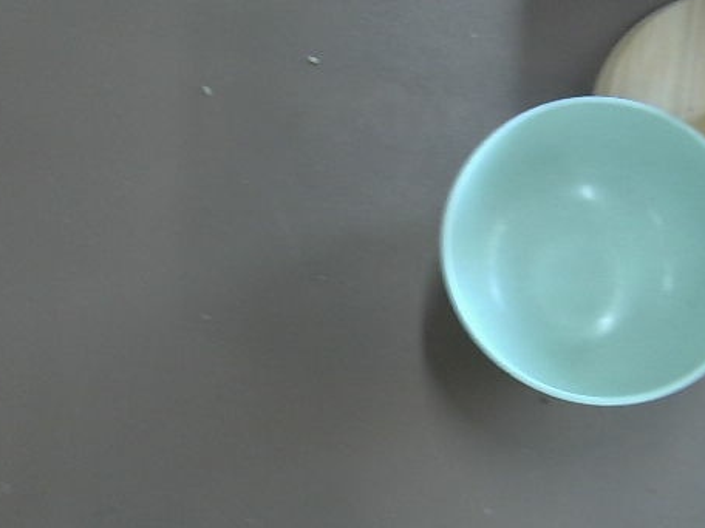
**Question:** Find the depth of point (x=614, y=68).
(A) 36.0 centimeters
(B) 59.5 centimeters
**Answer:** A

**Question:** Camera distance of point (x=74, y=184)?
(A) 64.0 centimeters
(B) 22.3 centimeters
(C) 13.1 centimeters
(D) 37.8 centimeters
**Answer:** D

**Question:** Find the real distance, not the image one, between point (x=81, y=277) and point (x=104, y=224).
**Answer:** 2.9 centimeters

